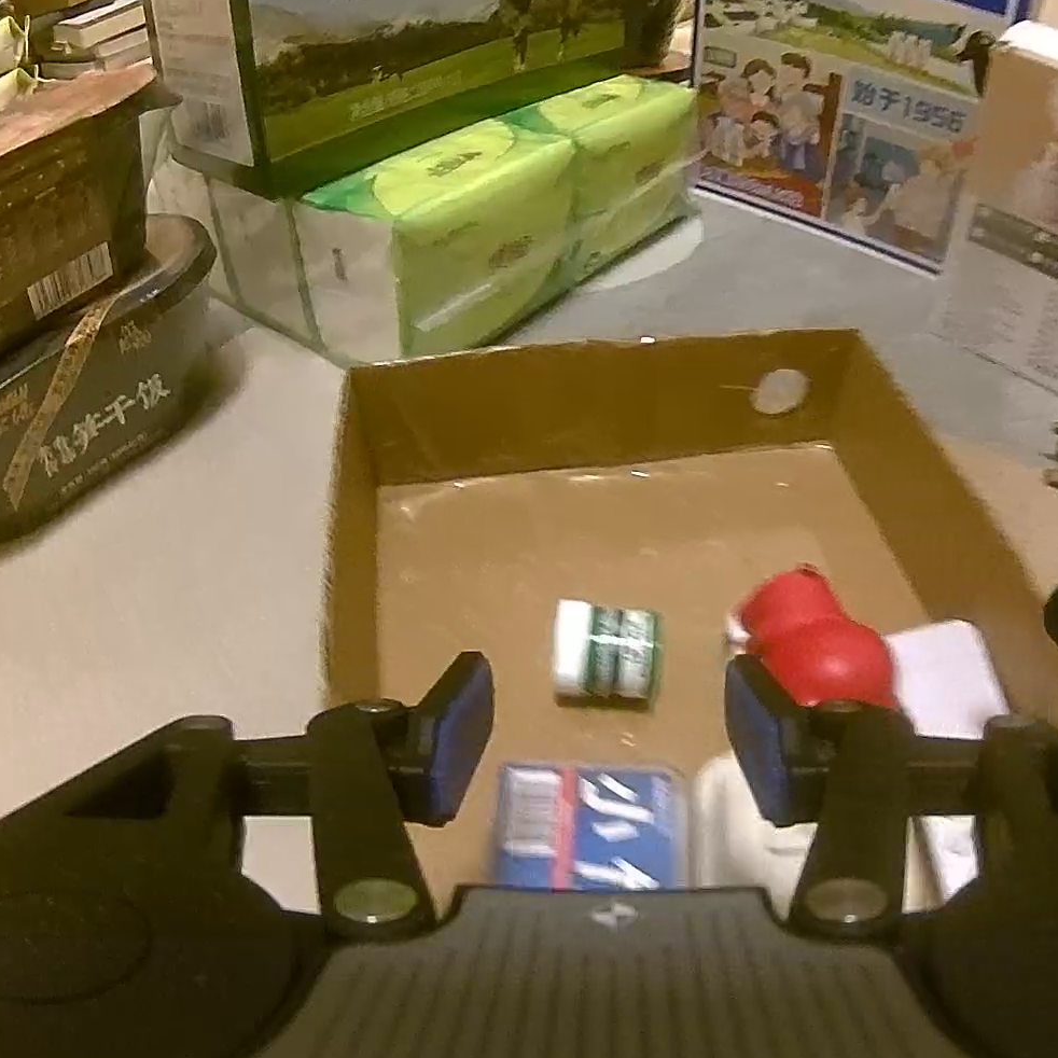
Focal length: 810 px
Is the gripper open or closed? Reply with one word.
Open

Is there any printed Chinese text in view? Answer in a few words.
Yes, on several packages.

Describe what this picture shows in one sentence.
A black gripper with blue pads hovers over a shallow cardboard box holding a few small items, with packaged goods on the surface around it.

Does the green-and-white bottle at column 608, row 666 measure less than 50 millimeters from side to side?
Yes

